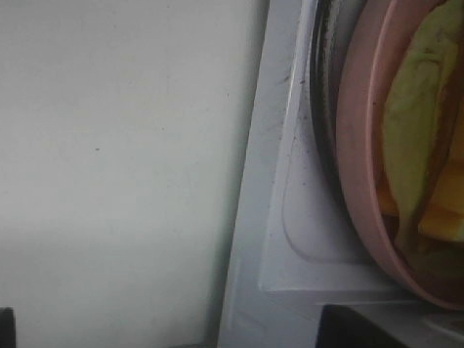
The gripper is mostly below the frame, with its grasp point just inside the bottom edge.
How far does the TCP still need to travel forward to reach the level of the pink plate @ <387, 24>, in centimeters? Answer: 12.7
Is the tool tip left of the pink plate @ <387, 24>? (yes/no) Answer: Yes.
